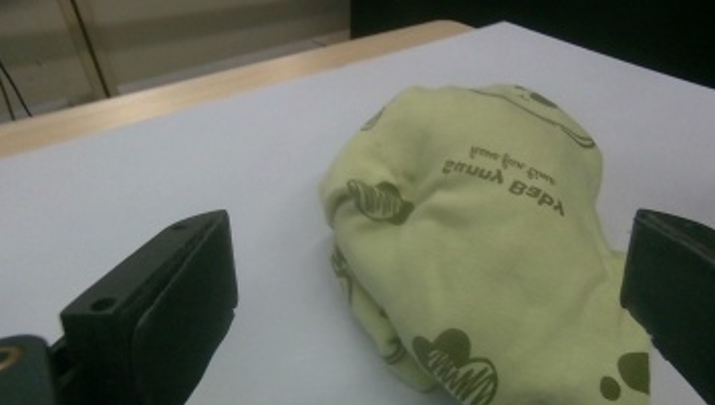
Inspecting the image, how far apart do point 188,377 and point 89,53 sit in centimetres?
144.8

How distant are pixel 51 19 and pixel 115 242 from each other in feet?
4.013

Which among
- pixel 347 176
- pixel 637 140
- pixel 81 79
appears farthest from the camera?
pixel 81 79

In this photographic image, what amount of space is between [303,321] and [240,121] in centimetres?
19.8

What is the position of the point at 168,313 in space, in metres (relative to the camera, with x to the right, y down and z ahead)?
(-0.028, 0.017, 0.068)

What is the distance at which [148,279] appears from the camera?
0.066 m

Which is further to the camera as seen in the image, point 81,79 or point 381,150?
point 81,79

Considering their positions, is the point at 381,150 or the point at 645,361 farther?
the point at 381,150

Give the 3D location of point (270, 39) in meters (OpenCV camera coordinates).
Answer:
(-0.310, -0.588, 1.590)

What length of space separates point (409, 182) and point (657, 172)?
224mm

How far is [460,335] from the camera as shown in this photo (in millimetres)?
148

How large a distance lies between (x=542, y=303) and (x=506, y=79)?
0.333m

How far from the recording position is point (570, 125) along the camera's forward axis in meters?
0.203

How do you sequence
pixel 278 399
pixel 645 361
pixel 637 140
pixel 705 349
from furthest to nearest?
pixel 637 140 → pixel 278 399 → pixel 645 361 → pixel 705 349

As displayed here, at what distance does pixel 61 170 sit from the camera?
0.296m

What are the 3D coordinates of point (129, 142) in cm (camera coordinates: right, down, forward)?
(-16.4, -4.4, 32.4)

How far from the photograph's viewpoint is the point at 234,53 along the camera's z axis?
1530 mm

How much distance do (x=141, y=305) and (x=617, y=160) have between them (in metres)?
0.344

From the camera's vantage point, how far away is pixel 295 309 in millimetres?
212

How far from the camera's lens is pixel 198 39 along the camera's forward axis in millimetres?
1428

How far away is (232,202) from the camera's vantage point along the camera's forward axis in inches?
10.73

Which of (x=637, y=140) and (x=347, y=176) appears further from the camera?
(x=637, y=140)

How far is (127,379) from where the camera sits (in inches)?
2.39
